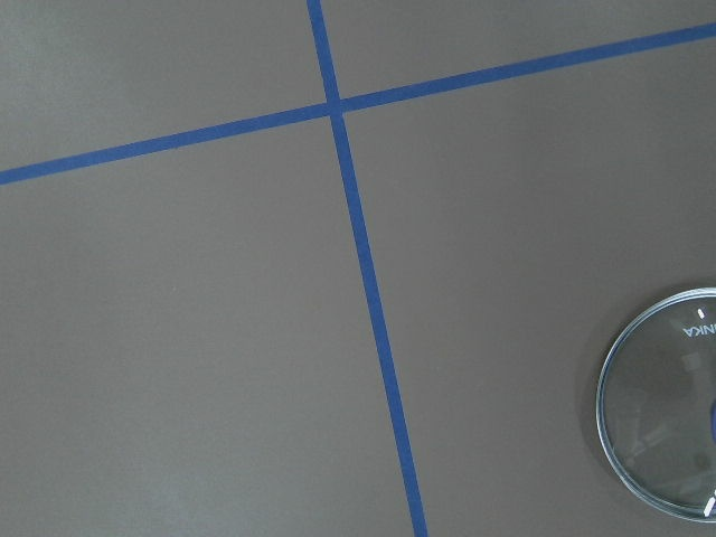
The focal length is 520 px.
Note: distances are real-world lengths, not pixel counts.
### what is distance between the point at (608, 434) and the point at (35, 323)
About 43.7 cm.

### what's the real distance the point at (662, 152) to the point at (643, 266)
About 8.6 cm.

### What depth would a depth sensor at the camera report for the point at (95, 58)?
About 39.0 cm.

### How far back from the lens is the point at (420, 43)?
About 38.5 cm.

